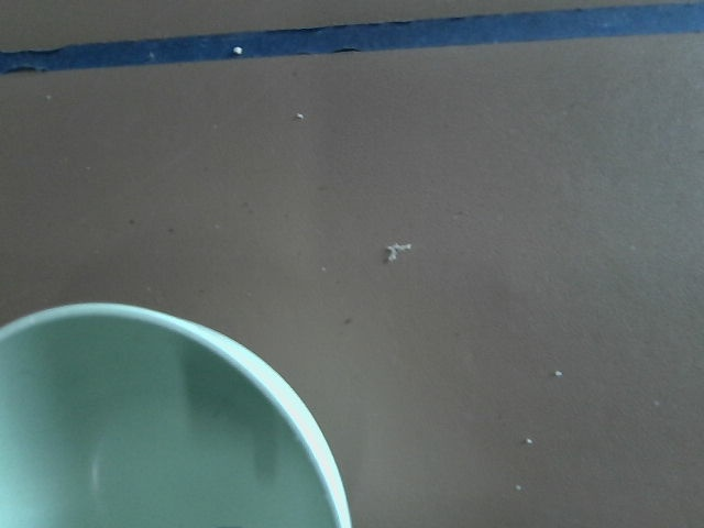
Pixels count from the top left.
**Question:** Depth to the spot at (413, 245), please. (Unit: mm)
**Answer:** around 178 mm

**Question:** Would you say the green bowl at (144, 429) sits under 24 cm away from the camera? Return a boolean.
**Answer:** true

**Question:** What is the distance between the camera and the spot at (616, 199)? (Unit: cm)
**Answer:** around 16.8 cm

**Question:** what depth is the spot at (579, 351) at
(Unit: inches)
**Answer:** around 6.6 in

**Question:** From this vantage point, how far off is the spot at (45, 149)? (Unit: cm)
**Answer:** around 20.3 cm

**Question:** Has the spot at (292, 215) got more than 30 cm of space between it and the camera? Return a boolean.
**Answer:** false

